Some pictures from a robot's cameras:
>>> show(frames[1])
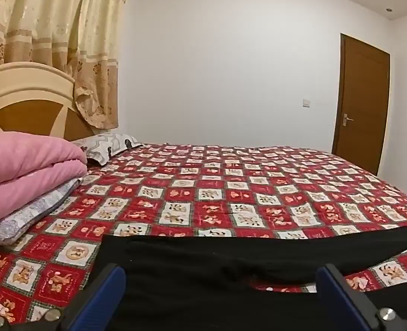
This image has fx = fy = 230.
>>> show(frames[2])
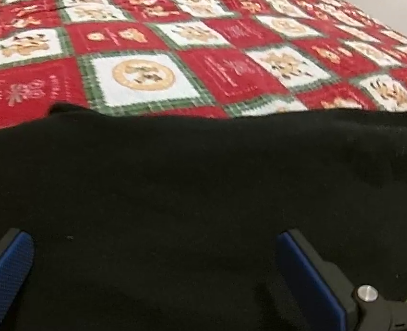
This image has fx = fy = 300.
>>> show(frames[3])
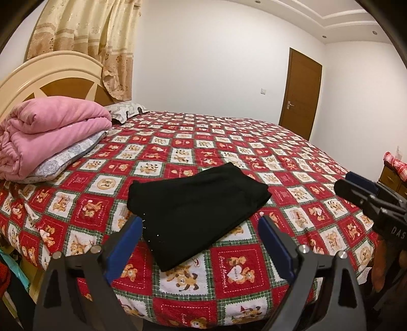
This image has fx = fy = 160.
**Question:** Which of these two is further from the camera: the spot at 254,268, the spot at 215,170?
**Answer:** It would be the spot at 215,170.

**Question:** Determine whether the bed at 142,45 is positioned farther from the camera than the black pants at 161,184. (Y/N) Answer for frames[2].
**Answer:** Y.

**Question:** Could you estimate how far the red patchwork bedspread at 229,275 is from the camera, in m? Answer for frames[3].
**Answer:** Close to 0.21 meters.

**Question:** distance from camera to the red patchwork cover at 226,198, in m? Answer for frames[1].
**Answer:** It's roughly 0.71 meters from the lens.

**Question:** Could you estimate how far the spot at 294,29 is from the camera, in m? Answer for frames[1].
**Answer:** It's roughly 2.25 meters from the lens.

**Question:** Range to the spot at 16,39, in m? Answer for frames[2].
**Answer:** It's 0.24 meters away.

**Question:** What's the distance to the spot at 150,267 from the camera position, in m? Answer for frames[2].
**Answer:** 0.11 meters or so.

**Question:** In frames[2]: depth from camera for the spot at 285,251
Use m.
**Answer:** About 0.11 meters from the camera.

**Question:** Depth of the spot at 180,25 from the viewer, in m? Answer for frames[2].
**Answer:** I'd say 0.34 meters.

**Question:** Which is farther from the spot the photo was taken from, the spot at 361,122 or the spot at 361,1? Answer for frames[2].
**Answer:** I think the spot at 361,1.

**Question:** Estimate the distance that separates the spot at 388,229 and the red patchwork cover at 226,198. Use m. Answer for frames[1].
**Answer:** 0.53 meters

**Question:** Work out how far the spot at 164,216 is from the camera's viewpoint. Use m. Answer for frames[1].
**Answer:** 0.58 meters.

